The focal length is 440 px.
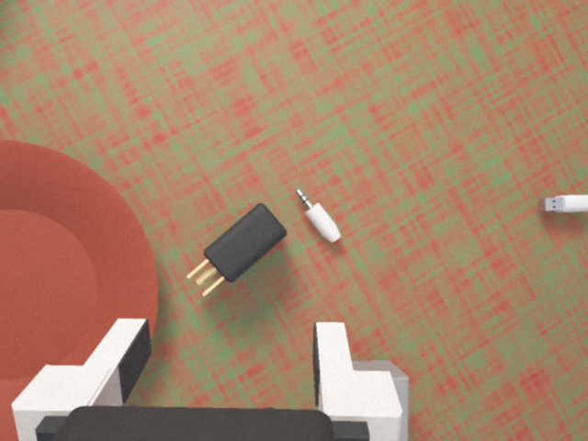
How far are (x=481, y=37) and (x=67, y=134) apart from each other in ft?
0.872

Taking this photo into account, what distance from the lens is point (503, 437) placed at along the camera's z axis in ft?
0.923

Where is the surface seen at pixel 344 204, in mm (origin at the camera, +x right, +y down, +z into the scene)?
(32, -10, 275)

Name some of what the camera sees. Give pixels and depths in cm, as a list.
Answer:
- plate [62, 266]: 25.1 cm
- plug [320, 219]: 26.3 cm
- charger [242, 246]: 23.4 cm

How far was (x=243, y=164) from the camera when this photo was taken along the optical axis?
0.269 m

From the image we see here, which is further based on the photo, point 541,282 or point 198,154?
point 541,282

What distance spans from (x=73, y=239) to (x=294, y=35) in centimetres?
17.9

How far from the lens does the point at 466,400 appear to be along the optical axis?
279mm

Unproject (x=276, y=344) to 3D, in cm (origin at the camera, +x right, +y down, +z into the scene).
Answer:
(-1.1, 7.4, 26.7)

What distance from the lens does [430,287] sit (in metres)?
0.280

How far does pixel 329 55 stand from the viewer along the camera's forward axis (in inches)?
10.93

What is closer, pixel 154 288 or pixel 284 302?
pixel 154 288

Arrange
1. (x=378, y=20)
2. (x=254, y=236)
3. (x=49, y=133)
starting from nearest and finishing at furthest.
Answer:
(x=254, y=236) < (x=49, y=133) < (x=378, y=20)

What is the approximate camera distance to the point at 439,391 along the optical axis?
278mm

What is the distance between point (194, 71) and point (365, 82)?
0.347 ft

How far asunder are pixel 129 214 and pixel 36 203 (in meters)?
0.055

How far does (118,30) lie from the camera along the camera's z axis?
26.3cm

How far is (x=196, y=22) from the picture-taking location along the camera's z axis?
0.882 ft
